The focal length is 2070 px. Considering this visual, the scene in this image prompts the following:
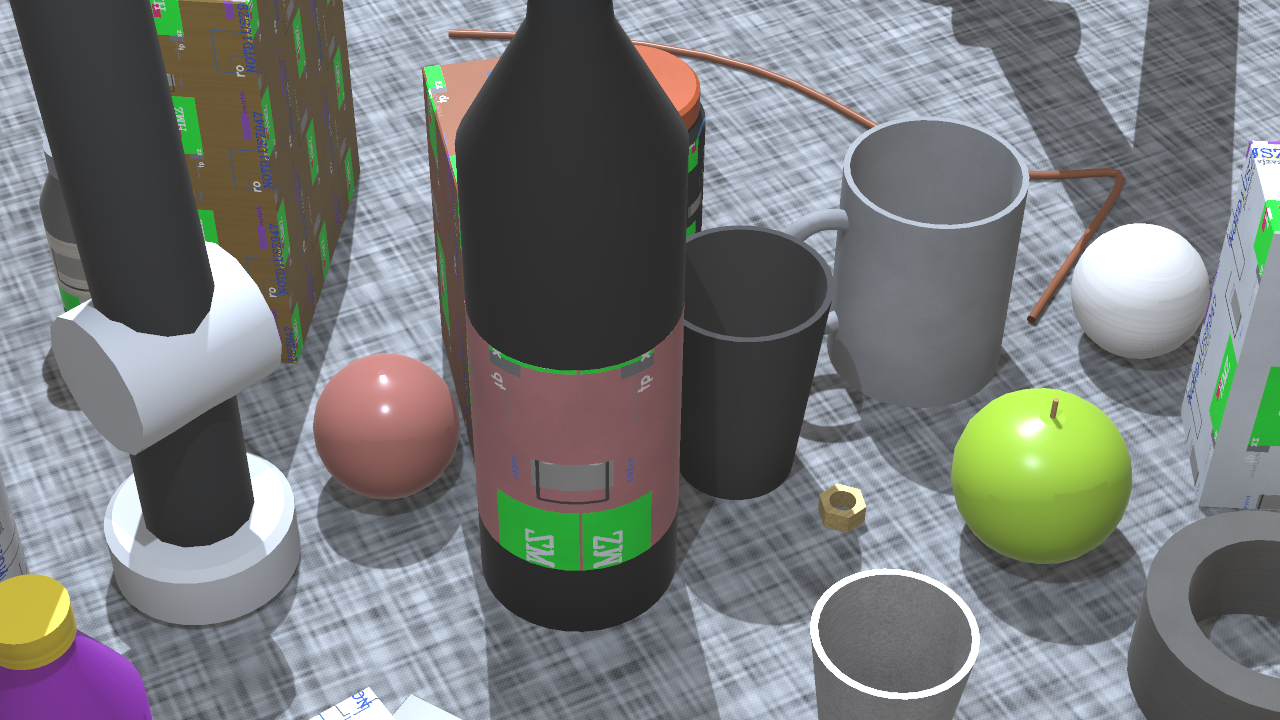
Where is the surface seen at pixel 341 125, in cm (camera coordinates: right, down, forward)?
(-15.7, -12.3, 108.6)

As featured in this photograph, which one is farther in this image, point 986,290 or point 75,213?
point 986,290

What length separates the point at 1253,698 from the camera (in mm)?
818

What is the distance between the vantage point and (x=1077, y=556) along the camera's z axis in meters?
0.912

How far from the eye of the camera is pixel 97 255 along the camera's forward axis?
0.788 meters

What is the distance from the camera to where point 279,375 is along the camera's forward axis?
40.19 inches

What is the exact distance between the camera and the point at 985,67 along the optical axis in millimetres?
1223

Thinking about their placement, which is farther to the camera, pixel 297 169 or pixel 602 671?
pixel 297 169

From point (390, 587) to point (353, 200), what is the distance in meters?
0.281

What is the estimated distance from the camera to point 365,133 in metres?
1.169

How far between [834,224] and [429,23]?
387 millimetres

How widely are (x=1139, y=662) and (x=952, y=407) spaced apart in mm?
184

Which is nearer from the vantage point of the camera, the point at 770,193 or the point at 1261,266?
the point at 1261,266

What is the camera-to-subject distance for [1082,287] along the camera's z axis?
1.010 meters

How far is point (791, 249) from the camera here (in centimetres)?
93.1

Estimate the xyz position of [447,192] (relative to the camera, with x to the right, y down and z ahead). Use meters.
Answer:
(-0.084, -0.073, 0.907)

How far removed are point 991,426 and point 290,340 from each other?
0.346m
